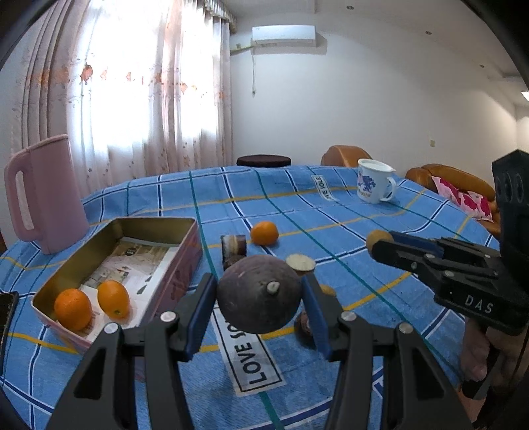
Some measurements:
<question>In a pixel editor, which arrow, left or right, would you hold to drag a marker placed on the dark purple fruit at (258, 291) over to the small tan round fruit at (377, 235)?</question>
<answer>right</answer>
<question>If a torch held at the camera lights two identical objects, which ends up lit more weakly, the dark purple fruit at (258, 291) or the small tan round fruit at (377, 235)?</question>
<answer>the small tan round fruit</answer>
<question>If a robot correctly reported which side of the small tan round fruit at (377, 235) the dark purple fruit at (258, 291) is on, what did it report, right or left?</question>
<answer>left</answer>
